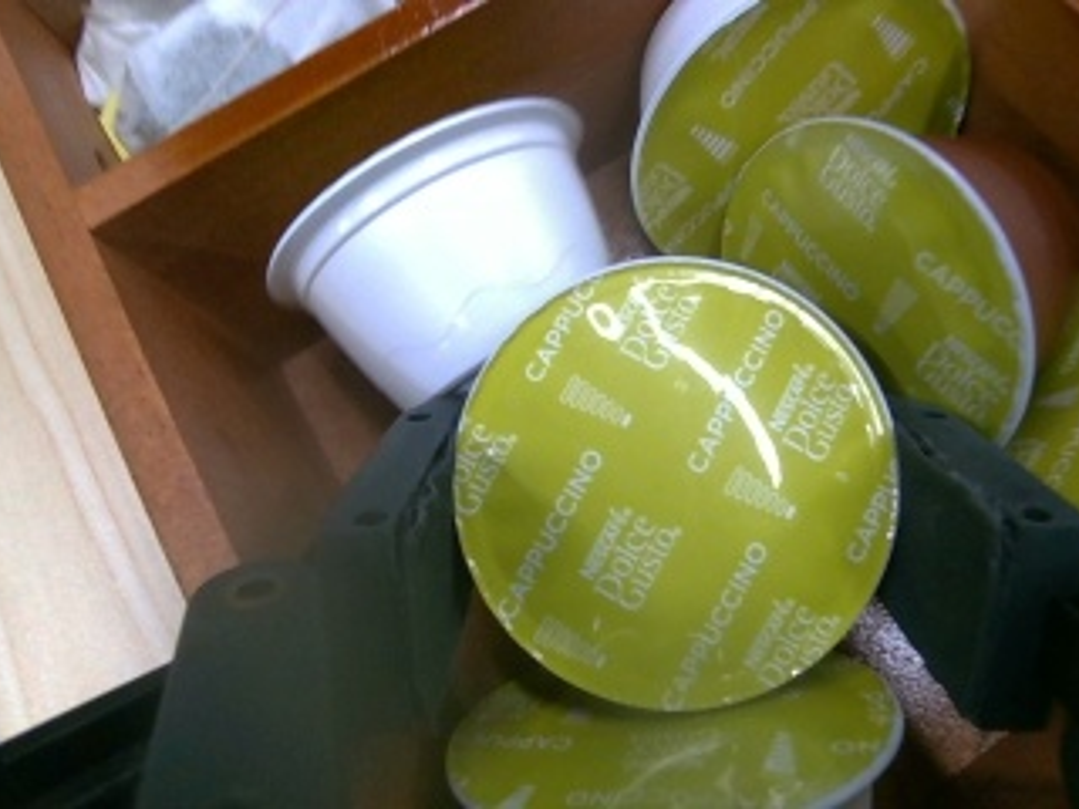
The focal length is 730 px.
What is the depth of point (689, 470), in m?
0.08
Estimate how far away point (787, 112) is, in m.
0.11
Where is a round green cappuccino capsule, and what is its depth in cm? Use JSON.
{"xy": [679, 480], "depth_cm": 7.8}
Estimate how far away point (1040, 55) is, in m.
0.10
